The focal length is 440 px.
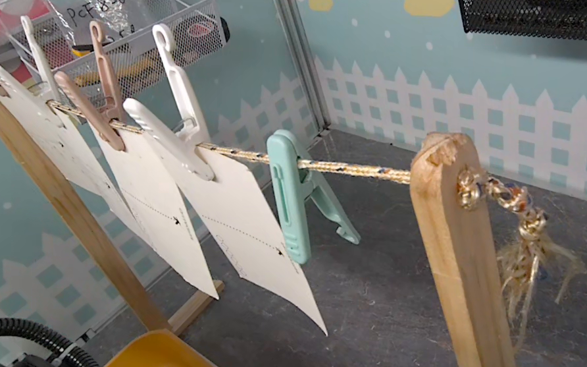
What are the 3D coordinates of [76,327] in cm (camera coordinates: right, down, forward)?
(-37.5, 23.9, 89.0)

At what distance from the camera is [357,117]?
1.063 meters

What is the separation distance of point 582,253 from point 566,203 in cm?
10.6

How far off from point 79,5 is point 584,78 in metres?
0.755

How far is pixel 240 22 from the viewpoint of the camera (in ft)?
3.128

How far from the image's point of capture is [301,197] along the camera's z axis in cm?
19.8

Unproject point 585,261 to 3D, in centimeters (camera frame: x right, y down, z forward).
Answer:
(43.1, 10.8, 58.3)

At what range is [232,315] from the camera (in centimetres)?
74.8

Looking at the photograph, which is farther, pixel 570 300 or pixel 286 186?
pixel 570 300

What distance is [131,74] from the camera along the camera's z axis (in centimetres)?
69.4

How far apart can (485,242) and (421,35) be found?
724mm

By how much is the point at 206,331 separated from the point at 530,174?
0.625 meters

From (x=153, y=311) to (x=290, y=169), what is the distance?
59.8cm

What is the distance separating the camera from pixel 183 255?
388 mm

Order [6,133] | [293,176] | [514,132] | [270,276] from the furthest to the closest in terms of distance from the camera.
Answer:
[514,132], [6,133], [270,276], [293,176]

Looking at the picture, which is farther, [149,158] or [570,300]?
[570,300]

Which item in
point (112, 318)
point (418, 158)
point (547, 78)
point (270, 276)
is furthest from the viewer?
point (112, 318)

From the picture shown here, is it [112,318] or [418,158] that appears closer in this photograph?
[418,158]

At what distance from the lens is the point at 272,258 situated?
10.99 inches

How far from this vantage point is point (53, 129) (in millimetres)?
436

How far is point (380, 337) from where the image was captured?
0.619 meters

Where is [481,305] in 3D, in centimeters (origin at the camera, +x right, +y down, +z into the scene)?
(6.9, 4.1, 15.1)

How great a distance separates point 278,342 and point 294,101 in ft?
1.924
